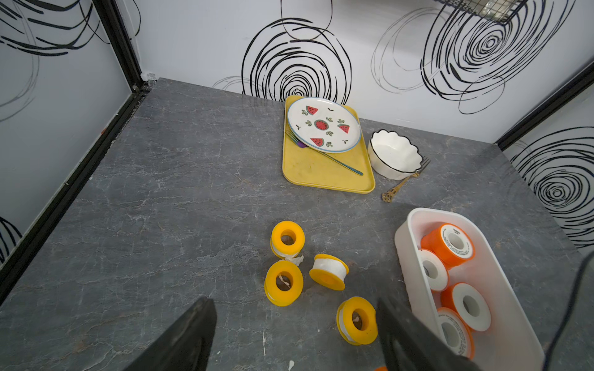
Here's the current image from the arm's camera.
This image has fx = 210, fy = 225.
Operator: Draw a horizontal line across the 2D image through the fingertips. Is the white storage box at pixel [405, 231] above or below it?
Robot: above
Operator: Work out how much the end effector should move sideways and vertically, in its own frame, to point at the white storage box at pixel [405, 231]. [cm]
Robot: 20.1 cm to the right and 14.8 cm down
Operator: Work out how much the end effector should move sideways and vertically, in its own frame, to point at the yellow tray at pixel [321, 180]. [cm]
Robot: 6.0 cm to the right and 11.1 cm down
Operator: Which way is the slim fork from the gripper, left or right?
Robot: right
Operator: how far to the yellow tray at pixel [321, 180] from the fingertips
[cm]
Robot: about 38.4 cm
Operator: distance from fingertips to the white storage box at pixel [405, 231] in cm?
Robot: about 34.6 cm
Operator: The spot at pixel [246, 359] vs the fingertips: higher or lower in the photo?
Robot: lower
